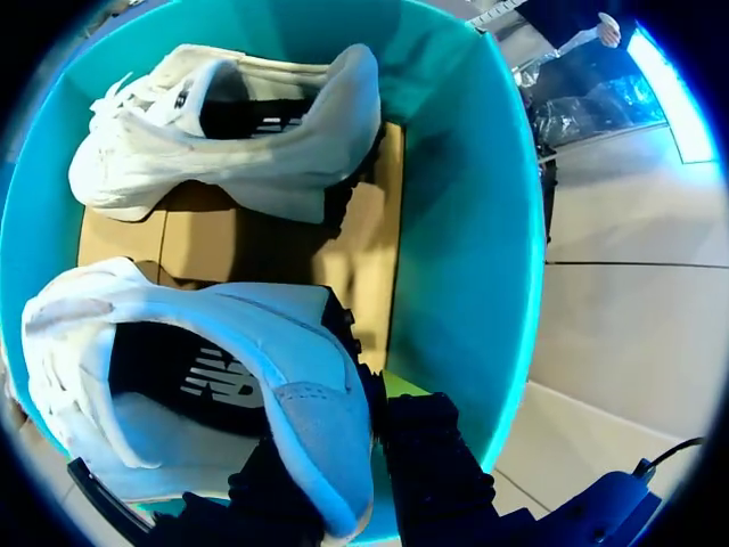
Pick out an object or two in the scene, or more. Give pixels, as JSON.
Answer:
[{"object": "heel wall", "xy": [325, 450]}]

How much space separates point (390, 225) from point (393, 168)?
0.06 meters

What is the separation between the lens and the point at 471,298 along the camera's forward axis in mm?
113

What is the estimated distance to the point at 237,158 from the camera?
0.307ft

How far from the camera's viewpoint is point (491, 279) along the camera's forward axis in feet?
0.33

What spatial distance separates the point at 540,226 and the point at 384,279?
140 mm

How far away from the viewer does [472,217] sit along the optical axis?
0.376 feet

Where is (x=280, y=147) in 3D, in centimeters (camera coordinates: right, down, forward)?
(-3.7, -6.0, 9.3)

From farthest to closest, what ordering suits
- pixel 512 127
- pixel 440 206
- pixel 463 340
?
pixel 440 206 > pixel 463 340 > pixel 512 127

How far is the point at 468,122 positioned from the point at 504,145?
0.04 metres

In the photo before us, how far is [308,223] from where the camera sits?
188 mm

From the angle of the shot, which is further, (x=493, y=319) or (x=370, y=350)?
(x=370, y=350)

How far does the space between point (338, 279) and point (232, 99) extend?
0.17 m

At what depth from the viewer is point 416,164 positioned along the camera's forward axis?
0.594ft

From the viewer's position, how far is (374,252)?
0.661 ft

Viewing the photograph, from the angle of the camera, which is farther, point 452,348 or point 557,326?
point 557,326

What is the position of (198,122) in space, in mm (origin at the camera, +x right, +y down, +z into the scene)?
(-74, -71, 73)

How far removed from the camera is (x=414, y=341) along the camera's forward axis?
16.5cm
